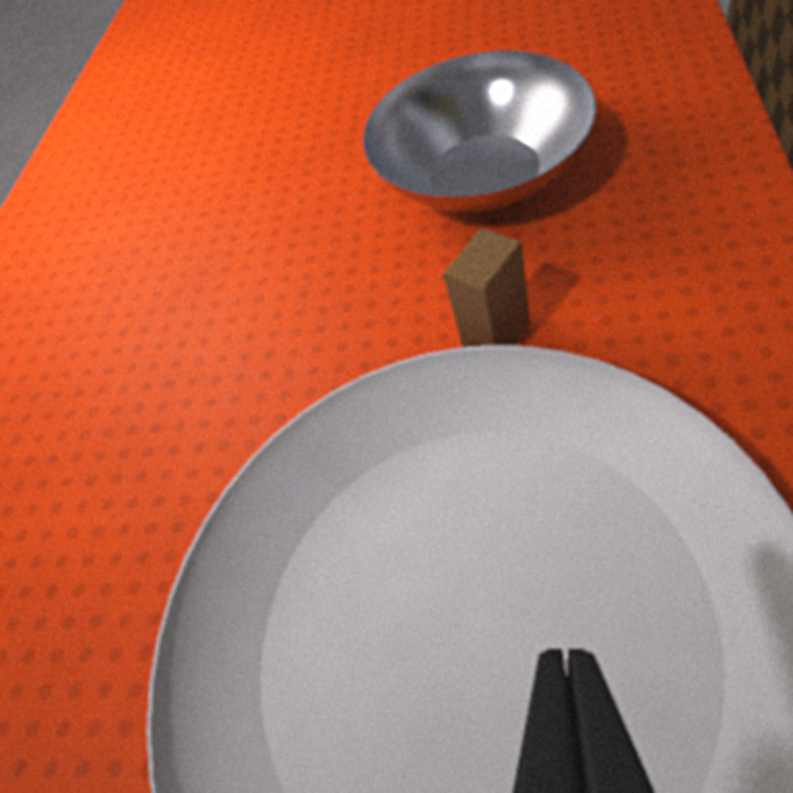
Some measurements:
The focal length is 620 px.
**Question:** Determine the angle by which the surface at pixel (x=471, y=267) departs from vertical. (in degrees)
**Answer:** 90°.

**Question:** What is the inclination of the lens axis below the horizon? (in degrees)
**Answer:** 54°.

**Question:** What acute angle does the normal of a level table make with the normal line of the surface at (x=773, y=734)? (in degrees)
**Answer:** 28°.

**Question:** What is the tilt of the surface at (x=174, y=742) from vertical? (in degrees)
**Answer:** 43°.

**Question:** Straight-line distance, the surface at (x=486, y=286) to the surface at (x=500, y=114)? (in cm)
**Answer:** 20.3 centimeters.

